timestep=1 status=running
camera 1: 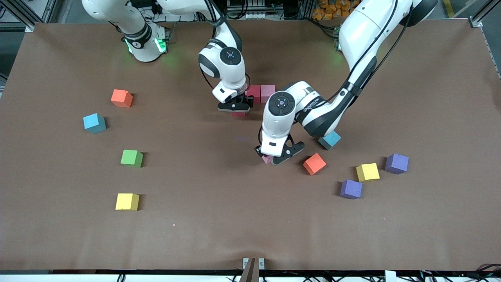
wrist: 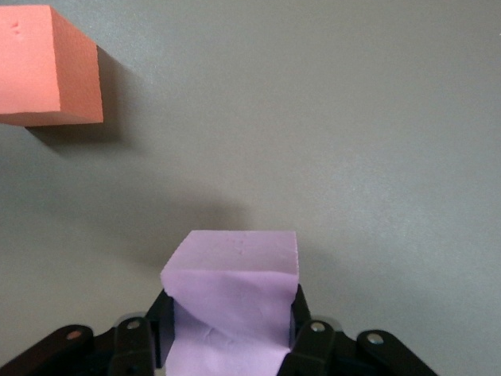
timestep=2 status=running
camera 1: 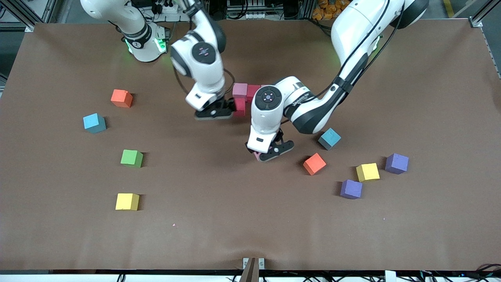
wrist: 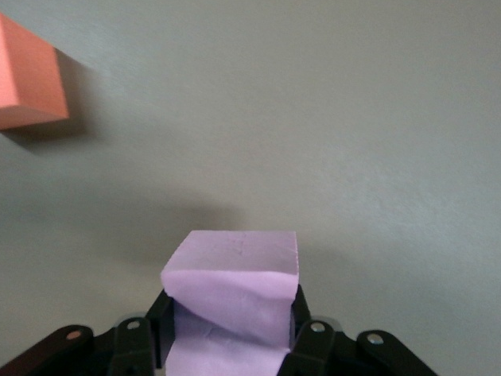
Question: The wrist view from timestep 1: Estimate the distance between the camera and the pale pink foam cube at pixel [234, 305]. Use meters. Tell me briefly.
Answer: It's 0.137 m away.

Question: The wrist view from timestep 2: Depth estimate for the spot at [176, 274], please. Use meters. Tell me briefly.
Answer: 0.137 m, roughly.

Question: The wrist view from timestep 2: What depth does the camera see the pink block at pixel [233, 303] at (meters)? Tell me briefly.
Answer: Maybe 0.137 m.

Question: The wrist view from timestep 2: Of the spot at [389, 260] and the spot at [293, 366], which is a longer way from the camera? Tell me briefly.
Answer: The spot at [389, 260] is the more distant one.

